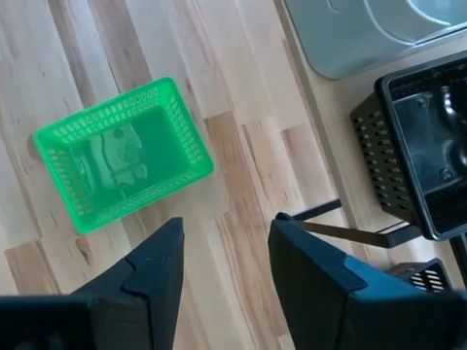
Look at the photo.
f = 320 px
| fingertip offset to the black basket at (429,118) (m) | 0.18 right, 0.01 up, 0.17 forward |
| remaining fingertip advance to the bright green basket at (125,152) (m) | 0.27 |
